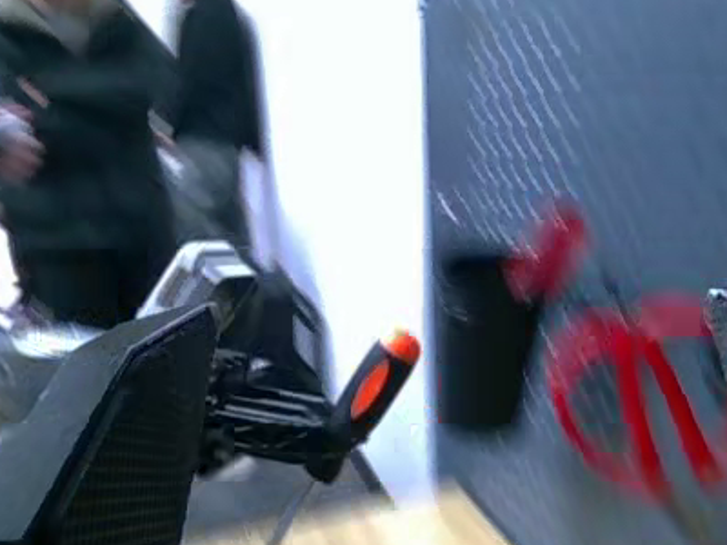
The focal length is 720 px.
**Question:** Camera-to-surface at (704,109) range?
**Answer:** 348 millimeters

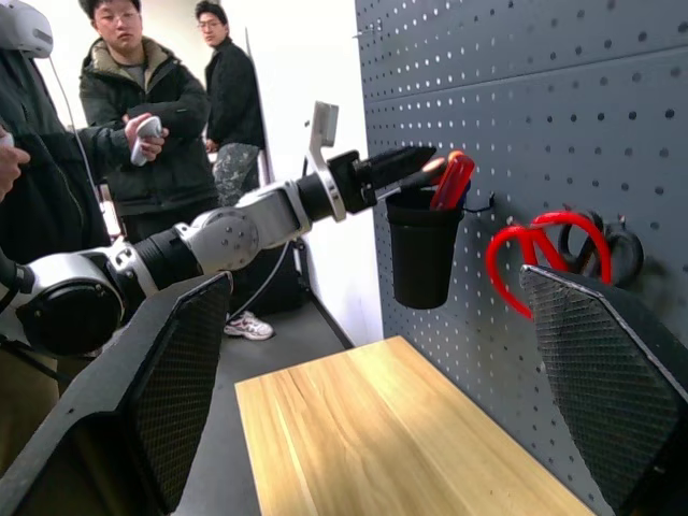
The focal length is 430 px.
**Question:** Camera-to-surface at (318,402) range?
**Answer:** 599 millimeters

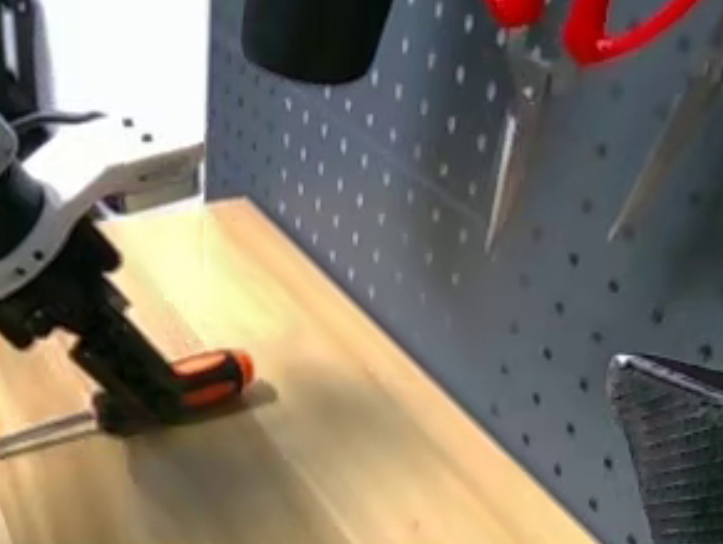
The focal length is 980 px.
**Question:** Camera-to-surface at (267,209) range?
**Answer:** 699 millimeters

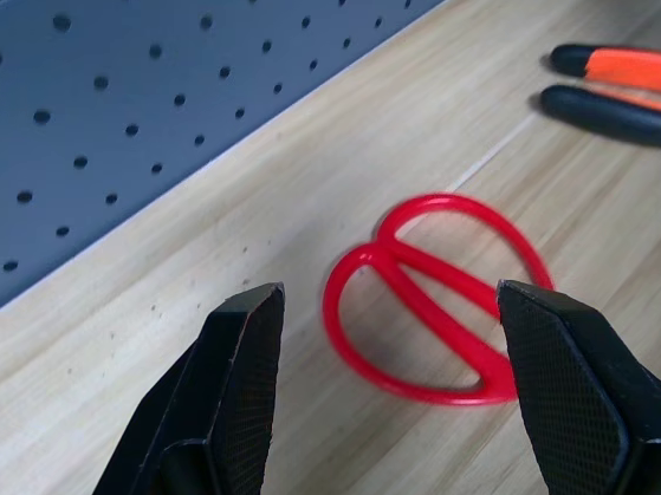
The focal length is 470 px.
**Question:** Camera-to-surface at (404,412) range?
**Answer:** 167 millimeters

